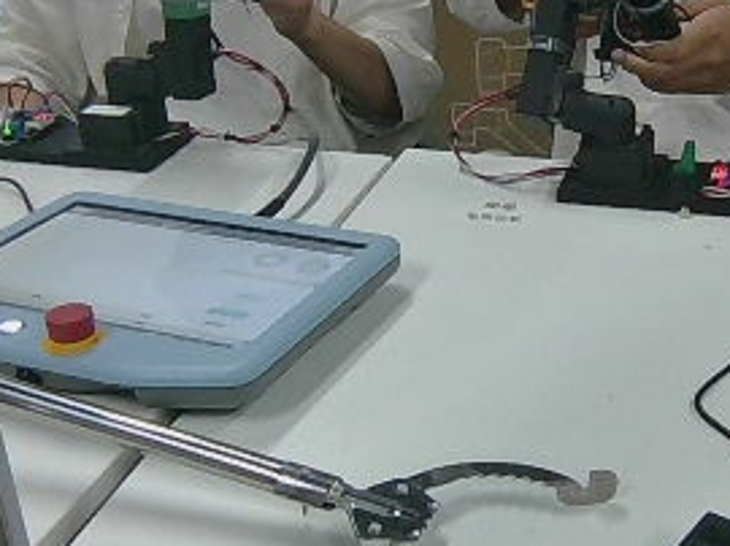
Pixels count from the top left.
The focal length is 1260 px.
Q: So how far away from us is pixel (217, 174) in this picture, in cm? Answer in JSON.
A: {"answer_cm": 112.9}
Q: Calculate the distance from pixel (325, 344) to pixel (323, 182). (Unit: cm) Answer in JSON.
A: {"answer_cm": 27.7}
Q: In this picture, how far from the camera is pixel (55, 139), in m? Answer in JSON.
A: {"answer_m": 1.200}
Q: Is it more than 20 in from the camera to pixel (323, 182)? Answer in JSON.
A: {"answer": true}
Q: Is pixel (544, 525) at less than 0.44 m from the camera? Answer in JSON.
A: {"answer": false}
